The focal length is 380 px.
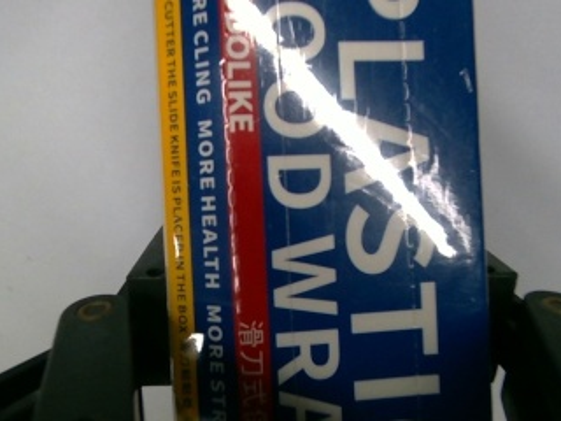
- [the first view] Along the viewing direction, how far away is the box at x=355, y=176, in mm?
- 67mm from the camera.
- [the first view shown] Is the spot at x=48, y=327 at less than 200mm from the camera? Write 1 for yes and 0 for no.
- 1
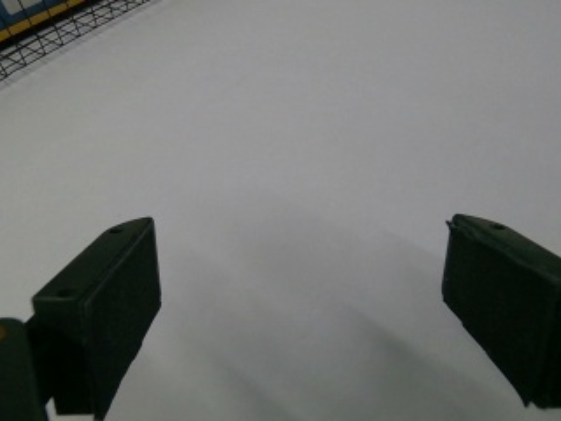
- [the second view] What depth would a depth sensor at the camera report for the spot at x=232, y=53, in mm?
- Estimated at 229mm.
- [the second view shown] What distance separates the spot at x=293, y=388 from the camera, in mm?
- Depth: 116mm.
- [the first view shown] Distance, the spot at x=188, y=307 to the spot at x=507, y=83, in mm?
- 144mm or so.
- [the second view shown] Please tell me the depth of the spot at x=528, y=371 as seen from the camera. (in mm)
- It's about 68mm away.
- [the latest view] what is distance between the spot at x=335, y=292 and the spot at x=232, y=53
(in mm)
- My estimate is 163mm.
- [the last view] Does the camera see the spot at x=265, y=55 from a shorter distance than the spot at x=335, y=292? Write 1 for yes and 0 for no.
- 0
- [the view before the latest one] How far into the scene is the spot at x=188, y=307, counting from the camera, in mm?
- The camera is 67mm from the spot at x=188, y=307.
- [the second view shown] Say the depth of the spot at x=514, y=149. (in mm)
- Roughly 175mm.
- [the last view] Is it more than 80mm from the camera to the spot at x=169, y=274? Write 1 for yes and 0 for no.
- 1
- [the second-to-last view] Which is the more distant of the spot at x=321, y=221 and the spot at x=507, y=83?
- It would be the spot at x=507, y=83.
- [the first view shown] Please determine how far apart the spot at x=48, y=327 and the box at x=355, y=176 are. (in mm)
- I get 138mm.
